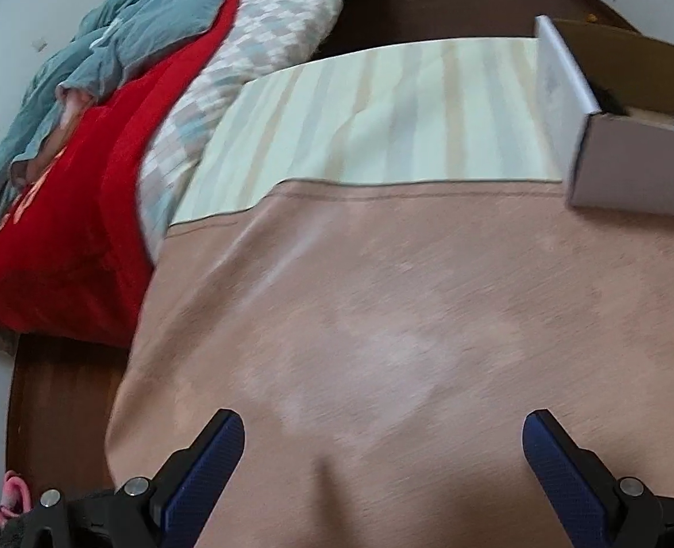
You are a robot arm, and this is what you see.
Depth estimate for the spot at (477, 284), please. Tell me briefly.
Around 16.8 cm.

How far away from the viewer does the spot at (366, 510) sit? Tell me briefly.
It's about 13.5 cm away.

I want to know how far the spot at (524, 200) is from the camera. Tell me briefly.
It's roughly 18.1 cm from the lens.

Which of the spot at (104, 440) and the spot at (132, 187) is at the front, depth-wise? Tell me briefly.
The spot at (132, 187) is the nearer one.

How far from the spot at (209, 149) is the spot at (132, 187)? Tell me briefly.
About 8.3 cm, straight-line.

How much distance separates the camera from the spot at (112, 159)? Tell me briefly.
About 28.8 cm.

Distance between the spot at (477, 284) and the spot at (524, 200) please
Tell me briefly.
6.3 cm

